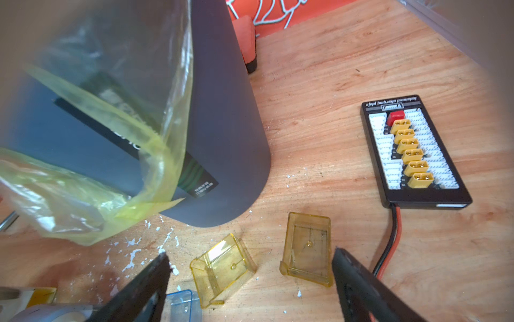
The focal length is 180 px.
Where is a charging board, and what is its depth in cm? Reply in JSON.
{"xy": [414, 150], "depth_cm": 20.0}
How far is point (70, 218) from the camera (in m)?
0.122
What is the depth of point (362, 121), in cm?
26.6
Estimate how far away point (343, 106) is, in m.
0.295
